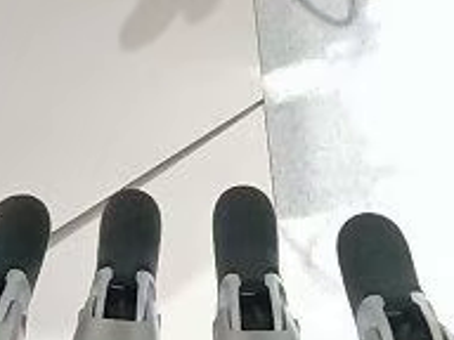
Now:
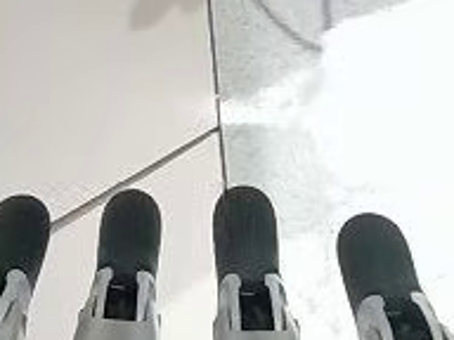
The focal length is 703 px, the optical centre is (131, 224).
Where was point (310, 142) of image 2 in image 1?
[354, 114]
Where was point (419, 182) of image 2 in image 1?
out of view
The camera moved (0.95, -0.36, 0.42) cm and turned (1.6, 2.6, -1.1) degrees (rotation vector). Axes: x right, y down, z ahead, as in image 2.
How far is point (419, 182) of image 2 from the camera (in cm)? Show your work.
In image 1: out of view, so can't triangulate
Depth ~ 55.4 cm
